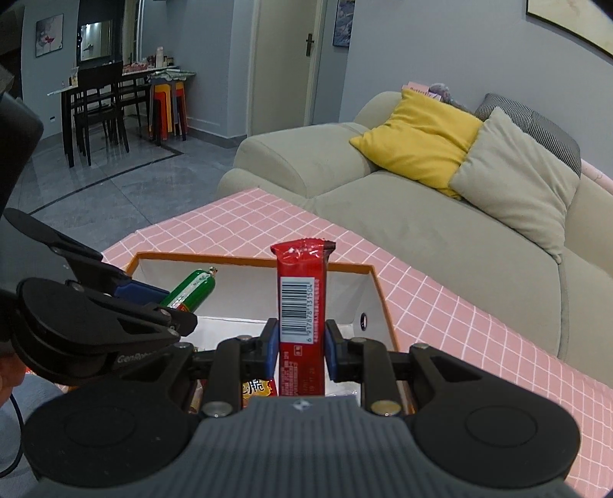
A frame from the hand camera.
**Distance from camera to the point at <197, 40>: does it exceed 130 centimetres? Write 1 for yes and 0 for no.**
1

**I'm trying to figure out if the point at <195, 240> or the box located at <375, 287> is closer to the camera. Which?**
the box located at <375, 287>

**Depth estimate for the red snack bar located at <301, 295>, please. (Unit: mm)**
135 millimetres

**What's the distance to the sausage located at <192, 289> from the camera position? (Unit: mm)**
201 millimetres

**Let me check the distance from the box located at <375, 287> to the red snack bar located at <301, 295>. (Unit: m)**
0.205 metres

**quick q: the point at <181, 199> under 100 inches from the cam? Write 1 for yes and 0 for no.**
1

